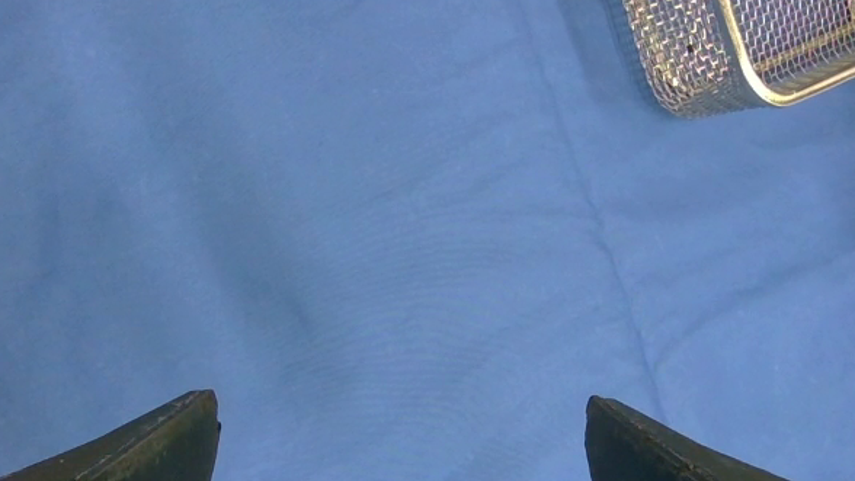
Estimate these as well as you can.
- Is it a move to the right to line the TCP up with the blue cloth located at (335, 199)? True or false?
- false
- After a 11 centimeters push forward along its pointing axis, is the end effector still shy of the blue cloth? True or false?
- true
